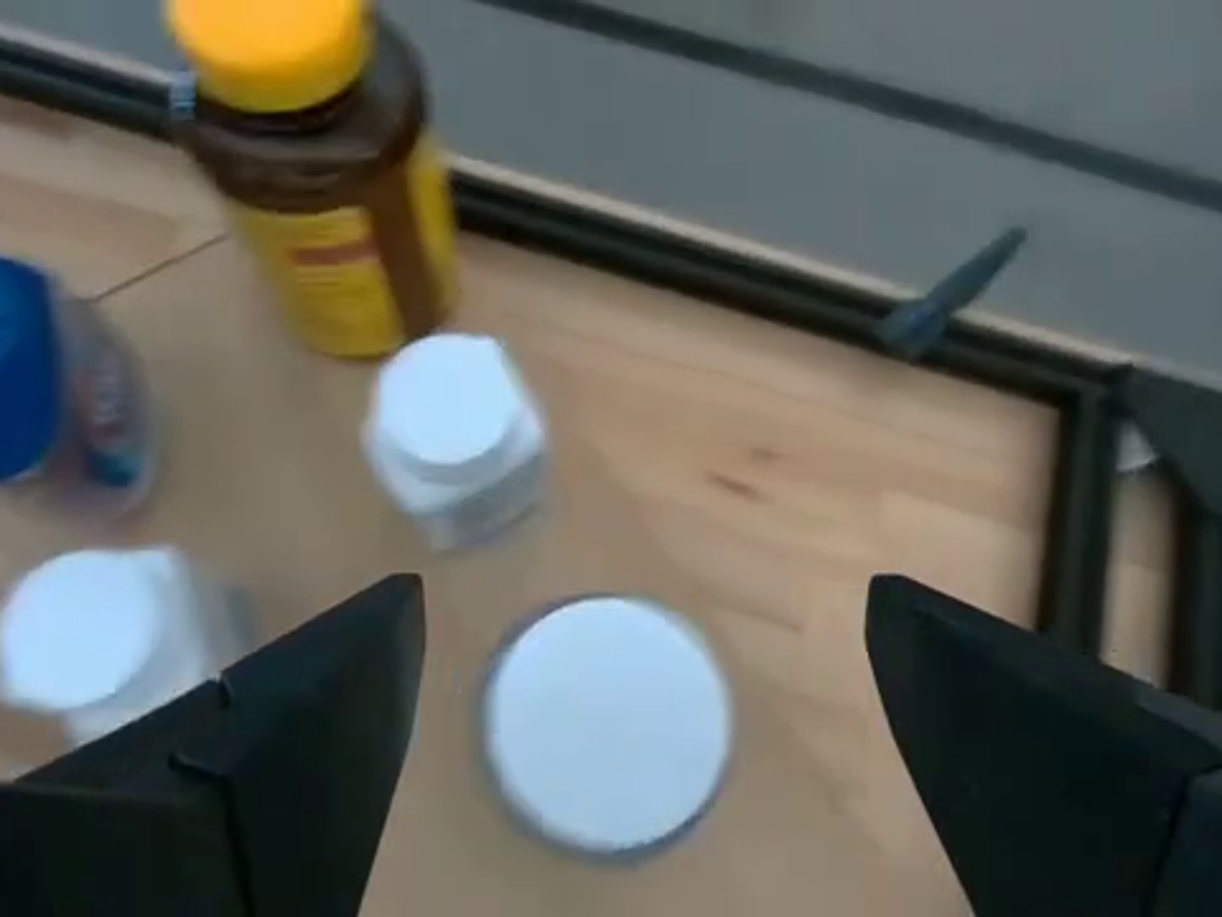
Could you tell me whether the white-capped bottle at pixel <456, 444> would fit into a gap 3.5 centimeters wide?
no
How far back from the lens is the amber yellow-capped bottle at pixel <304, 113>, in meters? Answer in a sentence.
Seen from the camera, the amber yellow-capped bottle at pixel <304, 113> lies at a depth of 0.214 meters.
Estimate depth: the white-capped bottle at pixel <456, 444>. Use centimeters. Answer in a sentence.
The depth of the white-capped bottle at pixel <456, 444> is 22.1 centimeters.
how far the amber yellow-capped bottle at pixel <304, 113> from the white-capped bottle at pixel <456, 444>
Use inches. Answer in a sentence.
From the amber yellow-capped bottle at pixel <304, 113> to the white-capped bottle at pixel <456, 444> it is 3.7 inches.
